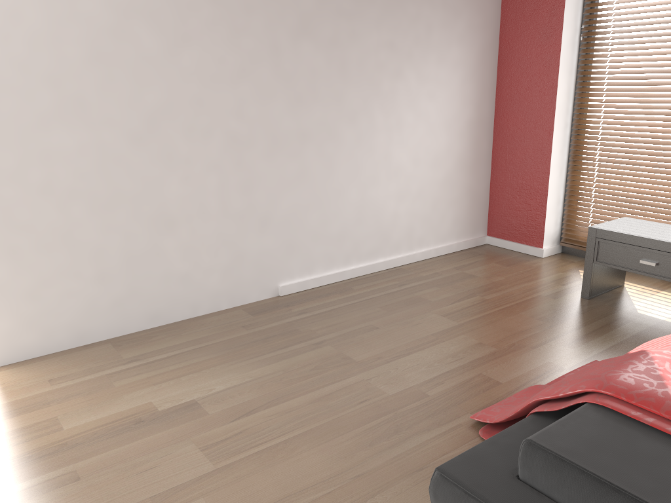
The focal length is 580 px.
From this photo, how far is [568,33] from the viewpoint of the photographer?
3.79 meters

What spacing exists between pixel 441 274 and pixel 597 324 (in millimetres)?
1064

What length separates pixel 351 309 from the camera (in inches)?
127

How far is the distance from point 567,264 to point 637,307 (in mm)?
800

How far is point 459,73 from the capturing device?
13.0 feet

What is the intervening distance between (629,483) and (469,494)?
1.25ft

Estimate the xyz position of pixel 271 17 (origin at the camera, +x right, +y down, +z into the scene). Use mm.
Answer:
(-335, -1229, 3048)

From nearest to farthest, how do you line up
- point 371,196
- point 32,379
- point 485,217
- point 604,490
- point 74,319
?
point 604,490
point 32,379
point 74,319
point 371,196
point 485,217

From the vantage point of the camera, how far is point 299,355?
2.69 meters

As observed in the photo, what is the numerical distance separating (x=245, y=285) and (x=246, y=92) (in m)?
1.06

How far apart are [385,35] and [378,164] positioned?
78 cm

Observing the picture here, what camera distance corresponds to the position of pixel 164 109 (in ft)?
9.22

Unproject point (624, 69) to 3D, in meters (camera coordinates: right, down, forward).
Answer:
(1.85, -1.16, 3.72)

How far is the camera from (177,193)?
116 inches

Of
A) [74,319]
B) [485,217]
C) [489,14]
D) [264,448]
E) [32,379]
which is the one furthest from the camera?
[485,217]

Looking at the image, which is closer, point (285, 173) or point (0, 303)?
point (0, 303)

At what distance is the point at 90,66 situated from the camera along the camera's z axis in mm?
2574

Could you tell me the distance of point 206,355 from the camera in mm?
2701

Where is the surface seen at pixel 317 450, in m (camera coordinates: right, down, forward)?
(-0.06, 0.68, 1.99)

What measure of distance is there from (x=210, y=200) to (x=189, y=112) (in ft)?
1.49

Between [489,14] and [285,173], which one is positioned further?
[489,14]

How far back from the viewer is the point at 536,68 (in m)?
3.94
